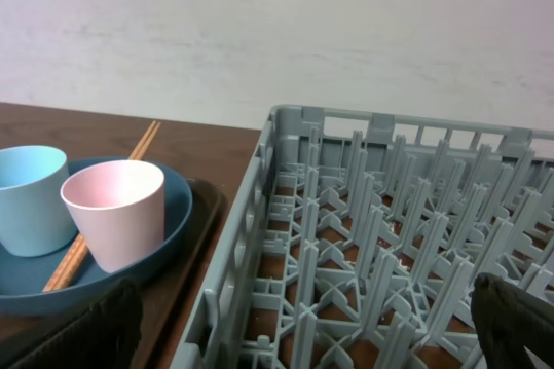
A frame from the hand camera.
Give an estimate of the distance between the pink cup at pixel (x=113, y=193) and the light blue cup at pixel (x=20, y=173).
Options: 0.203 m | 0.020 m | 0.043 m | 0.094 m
0.094 m
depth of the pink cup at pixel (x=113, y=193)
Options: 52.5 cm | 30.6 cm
30.6 cm
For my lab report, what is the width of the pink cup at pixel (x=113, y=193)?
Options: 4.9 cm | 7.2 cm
7.2 cm
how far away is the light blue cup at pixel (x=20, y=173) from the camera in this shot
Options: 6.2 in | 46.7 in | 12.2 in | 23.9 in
12.2 in
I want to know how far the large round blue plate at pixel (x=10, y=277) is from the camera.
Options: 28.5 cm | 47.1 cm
28.5 cm
